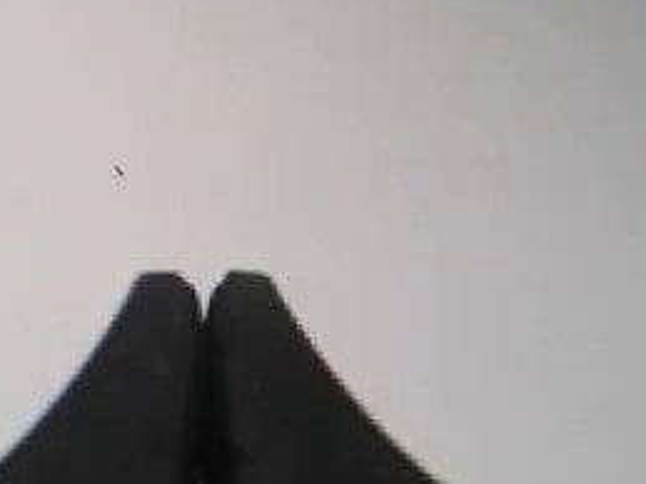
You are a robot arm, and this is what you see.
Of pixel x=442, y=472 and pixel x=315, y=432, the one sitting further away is pixel x=442, y=472.
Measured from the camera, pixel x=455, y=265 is 41cm away.
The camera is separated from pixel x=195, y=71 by 49cm.
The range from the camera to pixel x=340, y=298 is 39cm.
